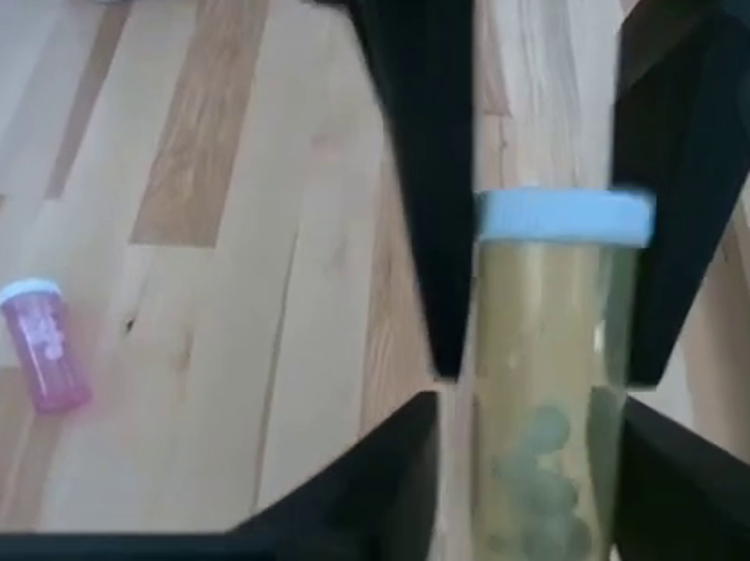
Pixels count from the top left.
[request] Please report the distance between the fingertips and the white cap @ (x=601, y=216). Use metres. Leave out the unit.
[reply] 0.047
